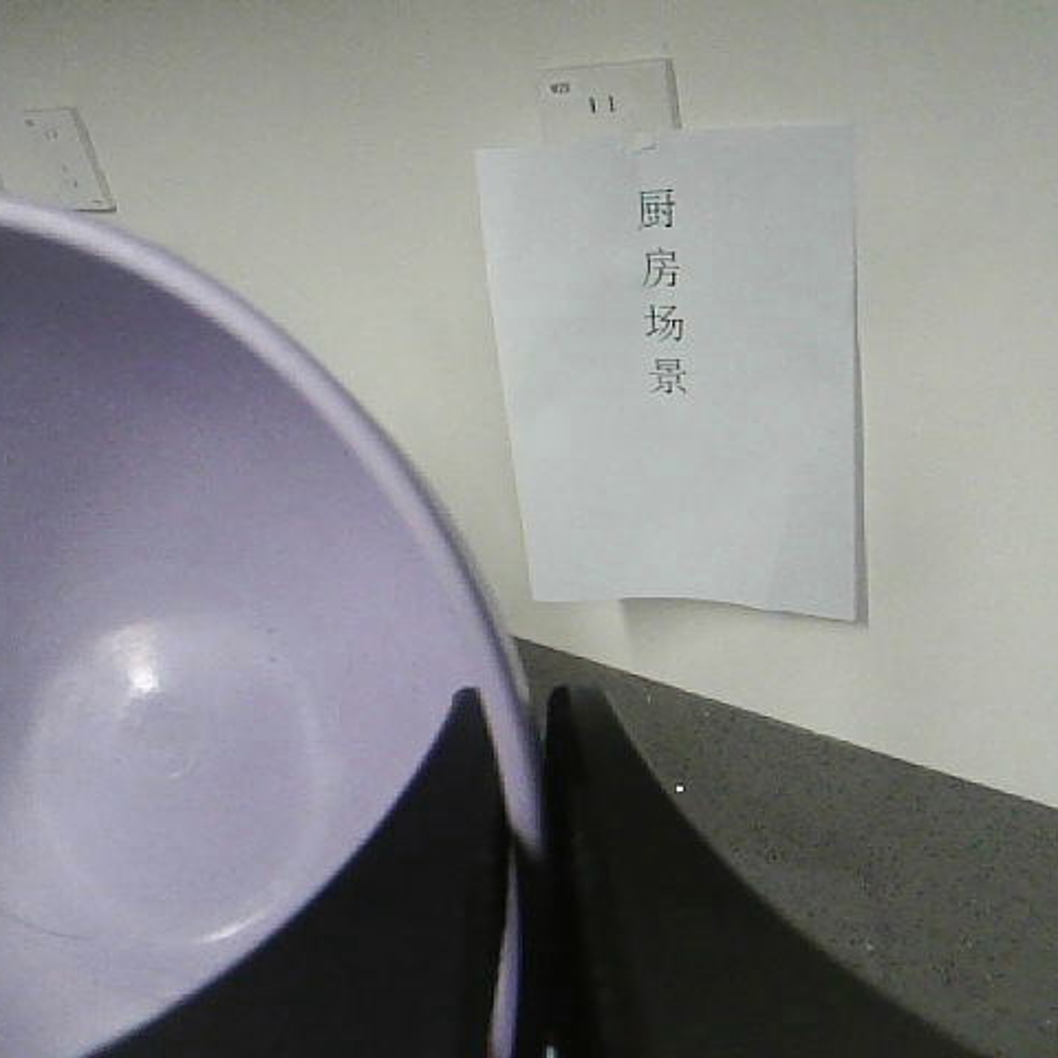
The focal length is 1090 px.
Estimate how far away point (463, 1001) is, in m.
0.063
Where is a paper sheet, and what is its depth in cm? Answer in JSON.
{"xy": [671, 276], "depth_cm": 62.6}
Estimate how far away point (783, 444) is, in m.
0.649
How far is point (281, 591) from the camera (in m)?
0.168
